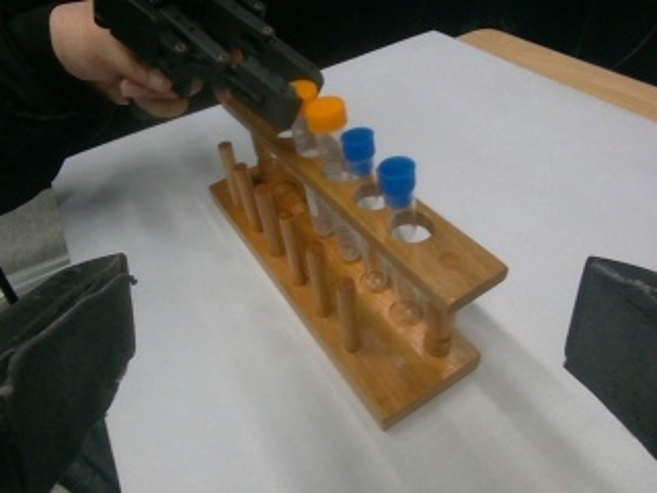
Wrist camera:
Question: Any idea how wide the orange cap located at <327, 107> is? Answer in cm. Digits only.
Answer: 2.1

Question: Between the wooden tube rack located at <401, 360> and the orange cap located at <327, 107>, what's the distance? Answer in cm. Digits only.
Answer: 14.1

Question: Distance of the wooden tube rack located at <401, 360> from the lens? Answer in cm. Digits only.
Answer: 24.5

